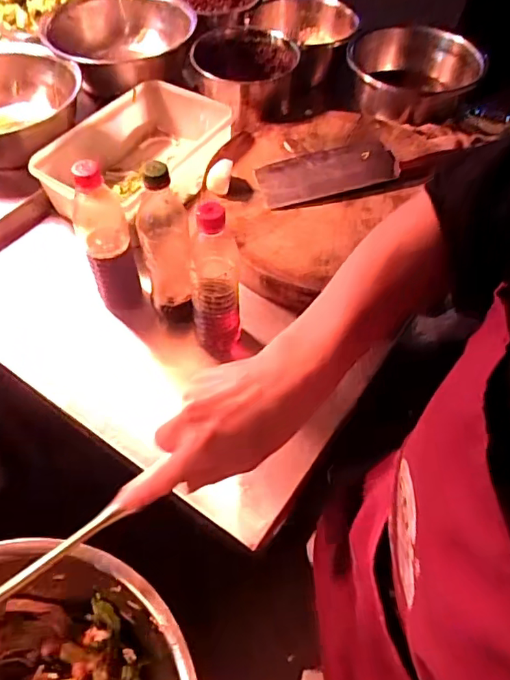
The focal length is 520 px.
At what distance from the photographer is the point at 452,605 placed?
9.92 inches

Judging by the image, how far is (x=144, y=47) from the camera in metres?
1.099

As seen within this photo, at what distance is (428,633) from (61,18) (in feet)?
3.819

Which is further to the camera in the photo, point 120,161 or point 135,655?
point 120,161

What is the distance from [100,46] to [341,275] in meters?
0.951

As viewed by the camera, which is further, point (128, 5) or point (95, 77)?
point (128, 5)

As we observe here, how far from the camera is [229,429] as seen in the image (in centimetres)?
34.3

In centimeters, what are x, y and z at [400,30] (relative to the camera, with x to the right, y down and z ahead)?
(28.2, -60.1, 101.5)

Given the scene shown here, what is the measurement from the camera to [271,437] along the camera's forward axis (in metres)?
0.359

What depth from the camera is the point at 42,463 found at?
109.4cm

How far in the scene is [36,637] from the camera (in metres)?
0.455

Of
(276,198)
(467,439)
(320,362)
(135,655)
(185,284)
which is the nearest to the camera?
(467,439)

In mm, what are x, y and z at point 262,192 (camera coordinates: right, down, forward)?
(12, -237, 840)

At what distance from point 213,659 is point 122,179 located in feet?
3.503

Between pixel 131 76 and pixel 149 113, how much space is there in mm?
77

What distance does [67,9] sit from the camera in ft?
3.321

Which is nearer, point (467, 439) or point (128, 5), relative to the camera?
point (467, 439)

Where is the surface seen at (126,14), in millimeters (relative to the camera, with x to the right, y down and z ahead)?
(-261, -659, 1058)

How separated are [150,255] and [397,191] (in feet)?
1.372

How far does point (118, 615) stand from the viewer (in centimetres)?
45.5

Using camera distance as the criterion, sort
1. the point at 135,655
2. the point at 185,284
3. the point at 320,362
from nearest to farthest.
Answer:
the point at 320,362 → the point at 135,655 → the point at 185,284

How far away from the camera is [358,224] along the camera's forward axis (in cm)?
81.0

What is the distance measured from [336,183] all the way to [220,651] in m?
1.067
